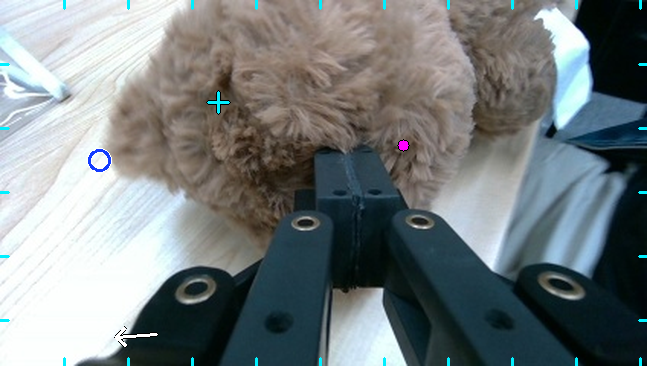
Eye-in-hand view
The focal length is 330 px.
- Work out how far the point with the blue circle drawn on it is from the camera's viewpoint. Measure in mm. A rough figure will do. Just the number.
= 204
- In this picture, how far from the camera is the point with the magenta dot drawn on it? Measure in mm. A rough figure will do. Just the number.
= 112
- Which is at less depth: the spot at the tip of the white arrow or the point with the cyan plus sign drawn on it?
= point with the cyan plus sign drawn on it
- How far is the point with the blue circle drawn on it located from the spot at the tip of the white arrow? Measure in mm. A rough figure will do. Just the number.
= 109
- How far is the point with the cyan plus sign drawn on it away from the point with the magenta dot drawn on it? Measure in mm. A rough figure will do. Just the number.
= 63
